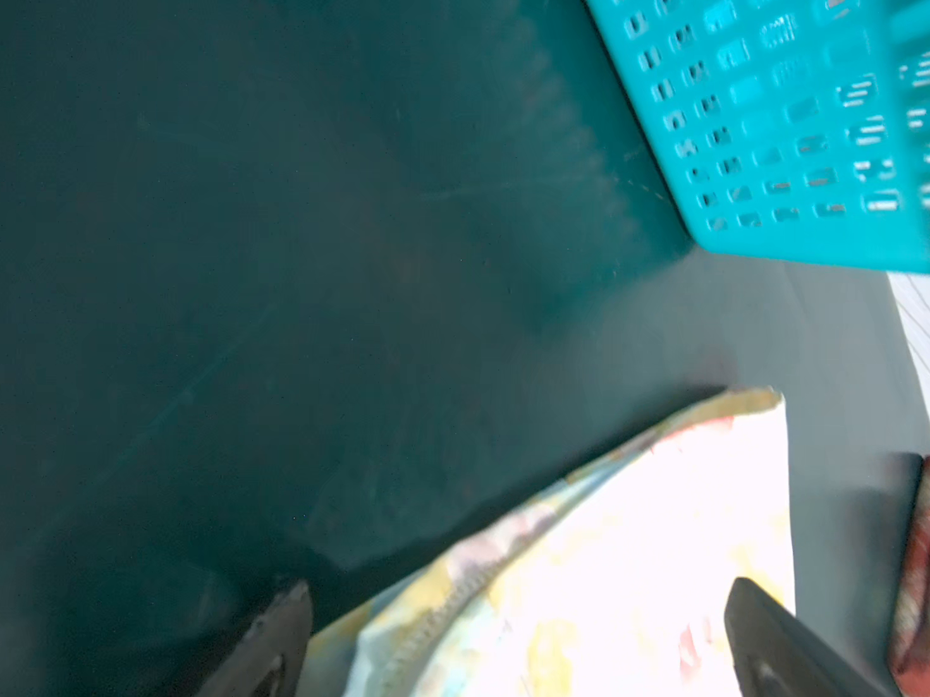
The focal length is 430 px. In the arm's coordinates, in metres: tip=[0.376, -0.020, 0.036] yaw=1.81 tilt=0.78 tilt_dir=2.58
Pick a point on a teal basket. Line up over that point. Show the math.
Teal basket: at (835, 131)
Going straight down, the gripper lands at: (464, 577)
Gap right in the image: about 0.089 m
Gap up in the image: about 0.116 m
Image right, in the arm's axes = (cos(yaw), sin(yaw)) = (cos(1.81), sin(1.81)) = (-0.237, 0.972)
Image up, in the arm's axes = (-sin(yaw), cos(yaw)) = (-0.972, -0.237)
Move = gap right * image right + gap up * image up = 0.089 * (-0.237, 0.972) + 0.116 * (-0.972, -0.237) = (-0.134, 0.059) m
New position = tip + move = (0.376, -0.020) + (-0.134, 0.059) = (0.242, 0.039) m
Length of the move = sqrt((-0.134)^2 + 0.059^2) = 0.146 m
Lined up before moving (within 0.02 m)? 0.146 >= 0.02, so no
